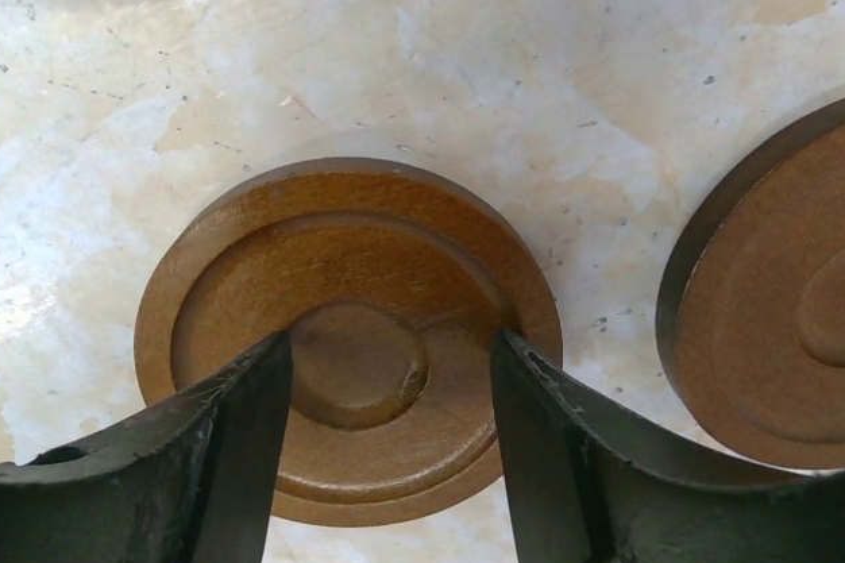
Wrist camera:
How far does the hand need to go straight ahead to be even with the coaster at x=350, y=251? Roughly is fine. About 13 mm.
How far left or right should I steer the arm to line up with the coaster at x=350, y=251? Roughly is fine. 9 mm left.
